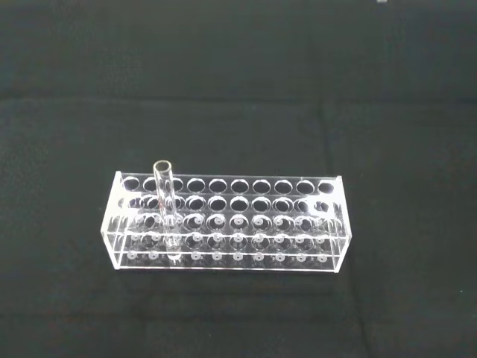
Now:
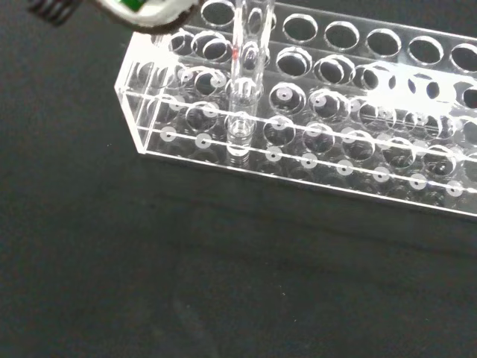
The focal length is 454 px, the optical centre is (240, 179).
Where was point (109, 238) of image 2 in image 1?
[102, 322]
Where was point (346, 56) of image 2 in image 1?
[222, 196]
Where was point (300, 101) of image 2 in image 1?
[204, 222]
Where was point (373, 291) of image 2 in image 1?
[262, 324]
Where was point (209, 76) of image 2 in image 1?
[152, 217]
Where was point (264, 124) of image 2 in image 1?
[186, 237]
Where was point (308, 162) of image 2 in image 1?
[216, 255]
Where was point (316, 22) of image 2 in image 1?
[204, 181]
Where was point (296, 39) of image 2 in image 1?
[195, 191]
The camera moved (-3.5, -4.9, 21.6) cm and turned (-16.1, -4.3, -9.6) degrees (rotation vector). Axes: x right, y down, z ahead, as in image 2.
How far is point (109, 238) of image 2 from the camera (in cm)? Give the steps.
In image 1: (102, 322)
Lens distortion: small
With the camera's turn undone = (102, 322) rotated by (16.1, 4.3, 9.6) degrees = (133, 169)
Parallax in y = 169 − 238 = -69 px
Pixels from centre = 169 − 179 = -10 px
Depth = (focal length × move down − pixels from centre × move ahead) / parallax = (454 × (-4.9) − (-10) × 21.6) / (-69) = (-2224.6 − (-216)) / (-69) = -2008.6 / (-69) = 29.1 cm
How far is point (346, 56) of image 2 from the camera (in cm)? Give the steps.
In image 1: (222, 196)
Lens distortion: small
With the camera's turn undone = (222, 196) rotated by (16.1, 4.3, 9.6) degrees = (264, 66)
Parallax in x = 264 − 346 = -82 px
Pixels from centre = 264 − 240 = 24 px
Depth = (focal length × move right − pixels from centre × move ahead) / parallax = (454 × (-3.5) − 24 × 21.6) / (-82) = (-1589 − 518.4) / (-82) = -2107.4 / (-82) = 25.7 cm
